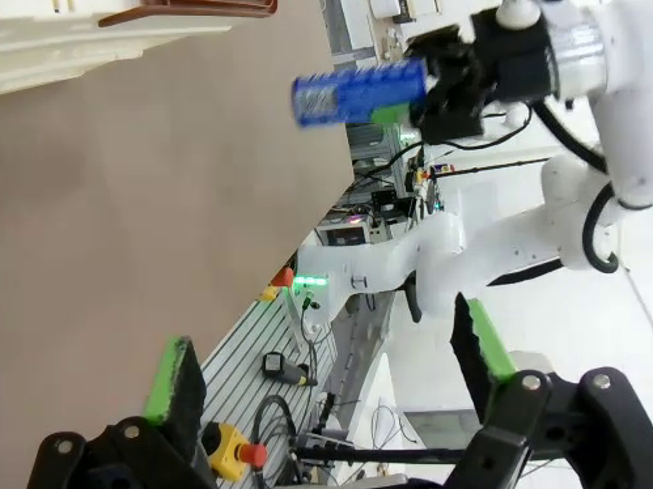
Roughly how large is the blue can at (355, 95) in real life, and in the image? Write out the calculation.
True size ≈ 13.3 cm
Edge pixels: (292, 106), (425, 85)
Size in pixels = sqrt((425 - 292)^2 + (106 - 85)^2) = 135 px
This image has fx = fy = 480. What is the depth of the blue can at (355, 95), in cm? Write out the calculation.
Distance from the camera = focal length * true size / size in pixels = 480 * 13.3 / 135 = 47.3 cm
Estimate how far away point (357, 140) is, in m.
2.95
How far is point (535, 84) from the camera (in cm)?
39.8
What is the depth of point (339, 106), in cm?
45.9
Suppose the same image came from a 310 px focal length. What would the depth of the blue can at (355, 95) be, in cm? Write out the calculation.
Distance from the camera = focal length * true size / size in pixels = 310 * 13.3 / 135 = 30.5 cm
